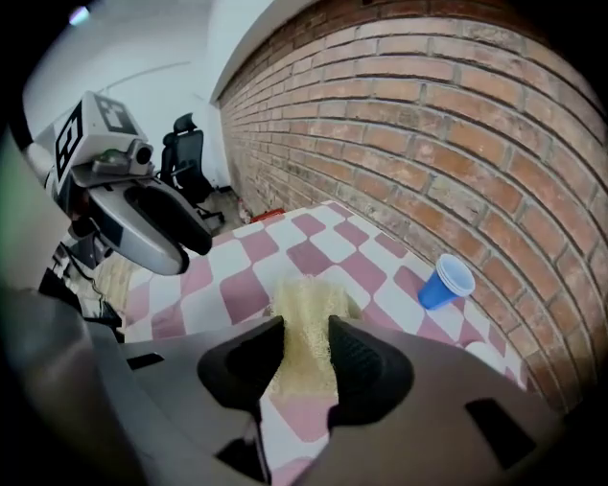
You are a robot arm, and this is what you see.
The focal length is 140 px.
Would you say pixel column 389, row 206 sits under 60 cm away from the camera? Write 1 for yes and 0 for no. 1
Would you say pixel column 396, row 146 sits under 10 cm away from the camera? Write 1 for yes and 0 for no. 0
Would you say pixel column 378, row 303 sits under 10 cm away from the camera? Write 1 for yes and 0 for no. 0
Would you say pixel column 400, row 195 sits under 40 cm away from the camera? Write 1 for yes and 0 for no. 1
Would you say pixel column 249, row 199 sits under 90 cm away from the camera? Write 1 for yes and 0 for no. 0
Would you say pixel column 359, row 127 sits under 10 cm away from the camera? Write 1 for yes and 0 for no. 0
